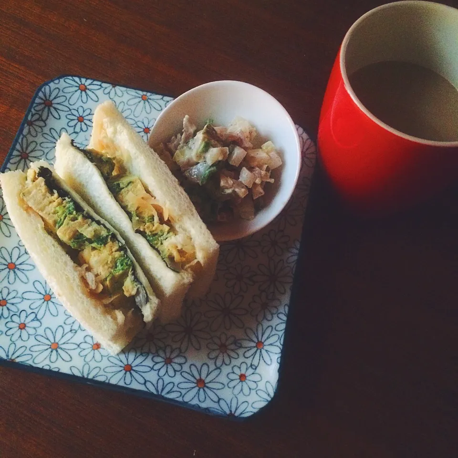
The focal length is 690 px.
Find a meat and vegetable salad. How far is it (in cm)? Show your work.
Location: (222, 167)
Edges: (171, 138), (264, 192)
Apparent span = sqrt((264 - 171)**2 + (192 - 138)**2) = 108 px
True span ~ 6.5 cm
Depth = focal length * true span / apparent span = 690 * 6.5 / 108 = 41.5 cm
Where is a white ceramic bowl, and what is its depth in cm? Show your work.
Location: (257, 116)
Edges: (202, 85), (285, 205)
Apparent span = sqrt((285 - 202)**2 + (205 - 85)**2) = 146 px
True span ~ 9.2 cm
Depth = focal length * true span / apparent span = 690 * 9.2 / 146 = 43.5 cm
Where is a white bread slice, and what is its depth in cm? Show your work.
Location: (158, 186)
Edges: (99, 105), (215, 269)
Apparent span = sqrt((215 - 99)**2 + (269 - 105)**2) = 201 px
True span ~ 11.8 cm
Depth = focal length * true span / apparent span = 690 * 11.8 / 201 = 40.5 cm
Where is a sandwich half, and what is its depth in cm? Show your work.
Location: (143, 206)
Edges: (93, 117), (202, 294)
Apparent span = sqrt((202 - 93)**2 + (294 - 117)**2) = 208 px
True span ~ 12.1 cm
Depth = focal length * true span / apparent span = 690 * 12.1 / 208 = 40.1 cm
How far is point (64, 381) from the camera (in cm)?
40.3
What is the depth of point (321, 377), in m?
0.410
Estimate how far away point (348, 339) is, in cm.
41.8
